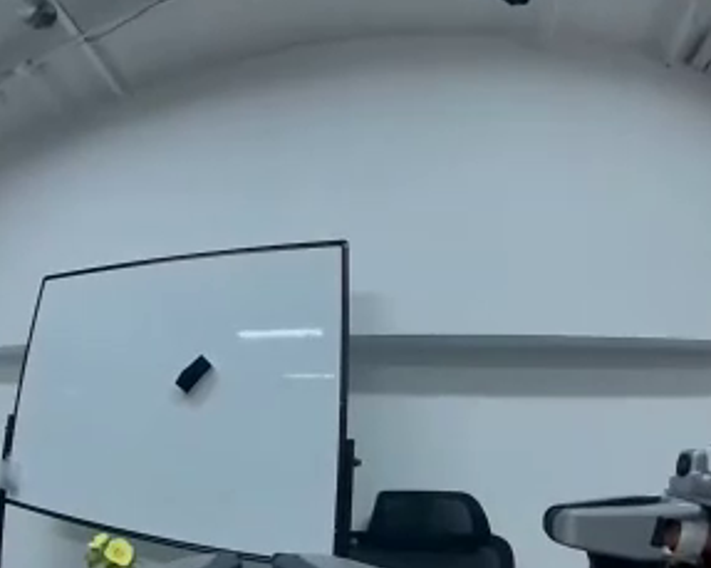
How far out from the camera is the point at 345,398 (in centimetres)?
94.7

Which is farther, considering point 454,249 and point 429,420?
point 454,249

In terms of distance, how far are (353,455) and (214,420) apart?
0.393m

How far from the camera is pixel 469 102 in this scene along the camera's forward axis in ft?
5.399

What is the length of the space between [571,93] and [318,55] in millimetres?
1213

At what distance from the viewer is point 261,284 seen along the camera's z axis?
3.639ft

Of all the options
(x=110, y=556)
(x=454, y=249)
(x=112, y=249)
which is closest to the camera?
(x=110, y=556)

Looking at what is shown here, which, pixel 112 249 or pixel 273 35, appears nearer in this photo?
pixel 112 249

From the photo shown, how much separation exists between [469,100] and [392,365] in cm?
120.5

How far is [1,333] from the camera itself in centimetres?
130.8

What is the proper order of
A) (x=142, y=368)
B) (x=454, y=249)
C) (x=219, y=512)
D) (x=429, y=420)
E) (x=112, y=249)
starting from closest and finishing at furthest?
(x=219, y=512) → (x=142, y=368) → (x=429, y=420) → (x=454, y=249) → (x=112, y=249)

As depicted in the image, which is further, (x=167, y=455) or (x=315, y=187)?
(x=315, y=187)

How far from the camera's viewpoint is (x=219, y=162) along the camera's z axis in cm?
159.3

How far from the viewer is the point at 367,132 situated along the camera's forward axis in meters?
1.590

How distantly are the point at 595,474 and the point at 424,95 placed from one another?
1611 millimetres

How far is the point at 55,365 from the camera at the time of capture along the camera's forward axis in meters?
1.029

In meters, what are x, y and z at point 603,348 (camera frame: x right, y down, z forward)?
(0.870, 0.187, 1.244)

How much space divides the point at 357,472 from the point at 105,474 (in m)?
0.807

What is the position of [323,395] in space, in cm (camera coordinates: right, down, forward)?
(-7.8, 28.8, 94.6)

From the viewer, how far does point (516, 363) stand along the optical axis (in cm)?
126.0

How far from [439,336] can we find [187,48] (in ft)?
6.590

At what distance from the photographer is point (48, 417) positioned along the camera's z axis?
94.0cm

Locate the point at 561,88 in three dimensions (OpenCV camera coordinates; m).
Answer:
(0.970, -0.925, 1.690)
